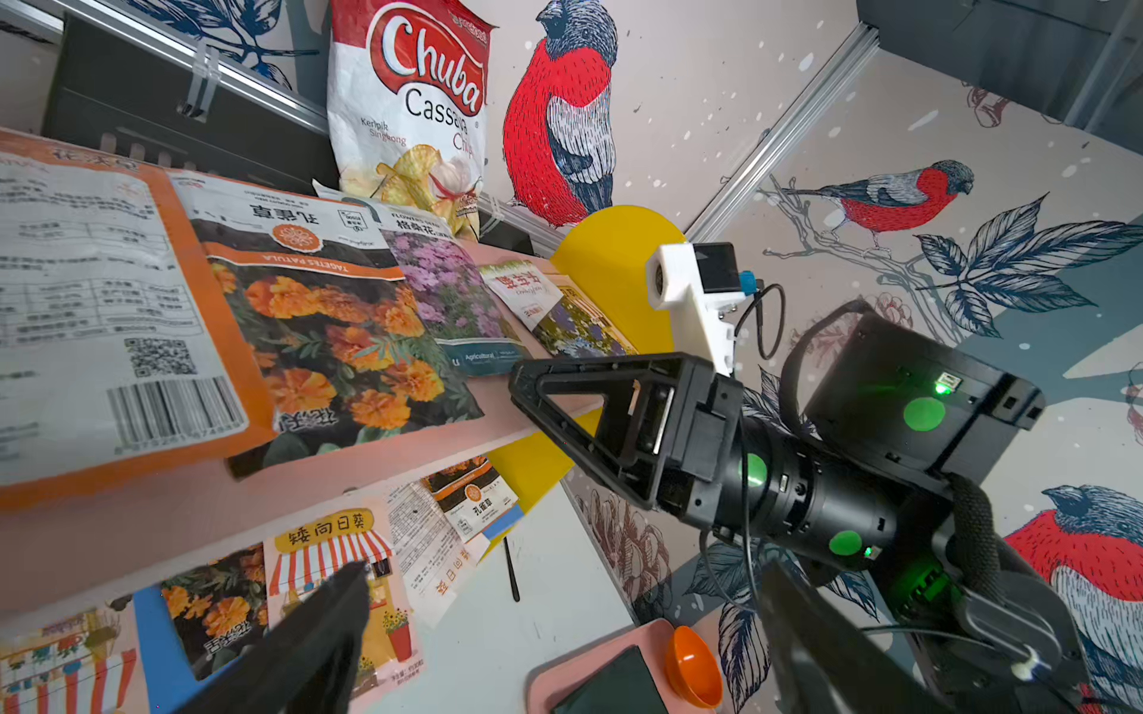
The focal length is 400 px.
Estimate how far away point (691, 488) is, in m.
0.171
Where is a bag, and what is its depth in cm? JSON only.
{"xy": [411, 50], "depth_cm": 31.4}
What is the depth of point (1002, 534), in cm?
52.4
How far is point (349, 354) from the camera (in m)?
0.192
